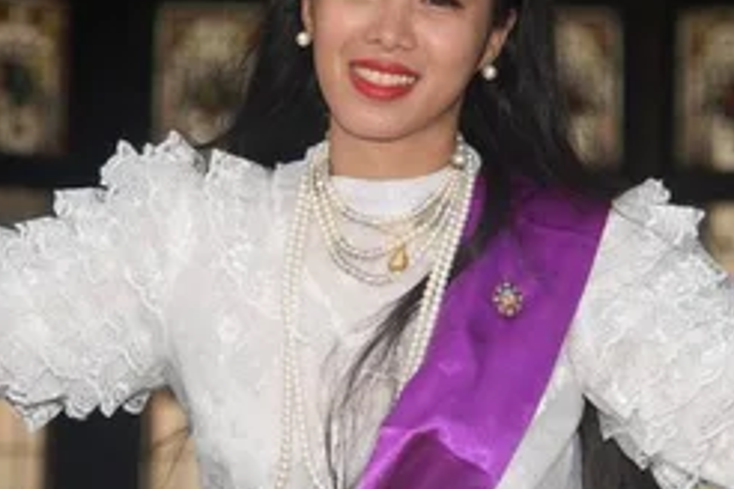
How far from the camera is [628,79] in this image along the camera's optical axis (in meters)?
8.10

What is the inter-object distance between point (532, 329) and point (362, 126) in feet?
0.98

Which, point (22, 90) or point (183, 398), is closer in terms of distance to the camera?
point (183, 398)

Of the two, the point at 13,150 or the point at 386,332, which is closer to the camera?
the point at 386,332

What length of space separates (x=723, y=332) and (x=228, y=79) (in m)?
4.78

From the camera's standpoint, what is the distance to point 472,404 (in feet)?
10.8

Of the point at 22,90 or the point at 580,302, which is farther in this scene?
the point at 22,90

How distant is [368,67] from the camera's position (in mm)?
3312

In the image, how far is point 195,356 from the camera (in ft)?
11.0

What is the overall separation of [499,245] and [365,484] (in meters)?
0.33

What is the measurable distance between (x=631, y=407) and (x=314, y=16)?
0.58 meters

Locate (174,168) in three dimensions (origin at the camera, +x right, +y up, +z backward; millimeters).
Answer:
(-225, 89, -3434)

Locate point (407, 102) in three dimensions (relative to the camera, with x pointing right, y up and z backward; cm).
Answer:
(5, 16, -332)

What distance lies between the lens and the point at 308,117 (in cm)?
359

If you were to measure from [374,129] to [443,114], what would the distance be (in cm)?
13

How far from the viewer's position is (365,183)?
3.45 m

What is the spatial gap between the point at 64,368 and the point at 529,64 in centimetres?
68

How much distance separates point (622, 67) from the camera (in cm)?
811

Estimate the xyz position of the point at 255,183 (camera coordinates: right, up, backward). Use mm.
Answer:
(-132, 72, -3475)

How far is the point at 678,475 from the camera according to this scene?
3.30 m

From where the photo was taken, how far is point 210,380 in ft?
11.0
